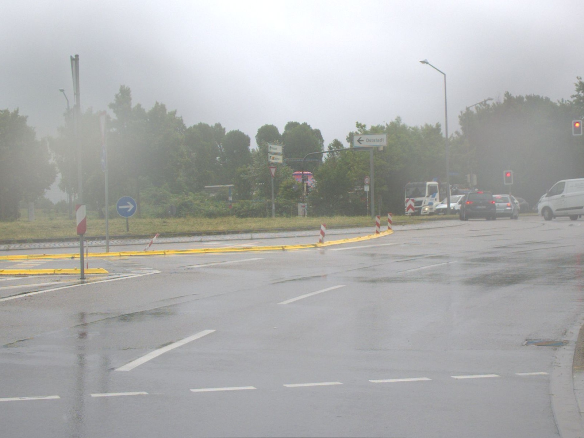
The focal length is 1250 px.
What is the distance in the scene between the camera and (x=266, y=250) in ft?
94.5

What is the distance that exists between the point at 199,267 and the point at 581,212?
1533 inches

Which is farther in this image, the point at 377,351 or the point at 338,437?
the point at 377,351

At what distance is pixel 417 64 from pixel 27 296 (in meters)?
29.6

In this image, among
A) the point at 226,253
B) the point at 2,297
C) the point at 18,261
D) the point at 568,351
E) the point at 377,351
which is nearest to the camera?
the point at 568,351

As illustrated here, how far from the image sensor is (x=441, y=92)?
45190 millimetres

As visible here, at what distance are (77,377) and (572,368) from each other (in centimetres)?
1159

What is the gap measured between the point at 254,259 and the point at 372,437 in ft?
57.9

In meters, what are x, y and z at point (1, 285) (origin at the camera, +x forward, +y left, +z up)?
(20.01, 4.64, -1.05)

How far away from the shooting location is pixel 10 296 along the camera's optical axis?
17.5m

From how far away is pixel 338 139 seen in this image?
151ft

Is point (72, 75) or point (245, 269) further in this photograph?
point (245, 269)

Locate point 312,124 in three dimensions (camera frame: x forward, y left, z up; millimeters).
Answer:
(45697, -744, 3437)

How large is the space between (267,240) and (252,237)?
5.07 ft

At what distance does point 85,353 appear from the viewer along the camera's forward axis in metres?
21.0

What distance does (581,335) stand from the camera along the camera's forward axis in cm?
1298

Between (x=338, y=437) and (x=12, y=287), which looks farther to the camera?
(x=12, y=287)

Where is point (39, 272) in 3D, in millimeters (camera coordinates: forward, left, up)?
(21949, 4420, -925)

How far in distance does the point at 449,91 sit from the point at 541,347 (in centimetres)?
3348

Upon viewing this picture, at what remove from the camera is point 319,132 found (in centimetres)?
4566

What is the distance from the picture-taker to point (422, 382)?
32.6 feet

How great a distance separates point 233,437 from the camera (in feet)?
25.2

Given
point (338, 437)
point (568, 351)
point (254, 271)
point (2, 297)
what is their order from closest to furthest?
1. point (338, 437)
2. point (568, 351)
3. point (2, 297)
4. point (254, 271)
